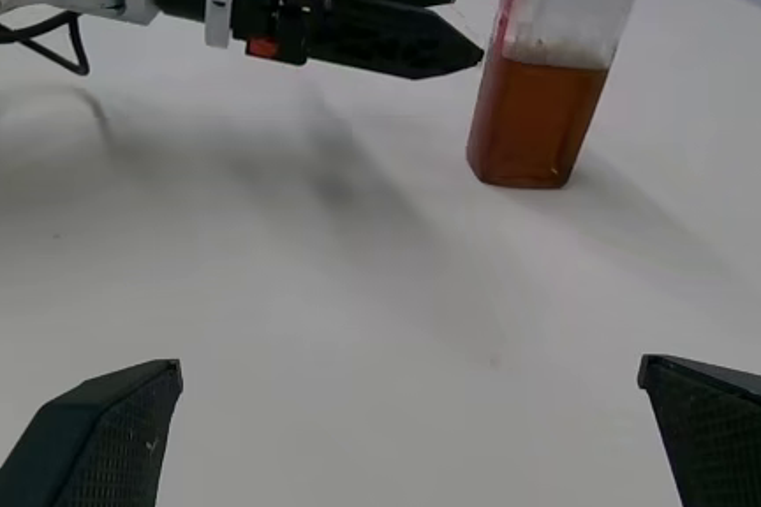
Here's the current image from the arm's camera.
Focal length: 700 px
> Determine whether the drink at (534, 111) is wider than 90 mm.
No.
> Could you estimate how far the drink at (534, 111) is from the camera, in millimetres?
352 mm.
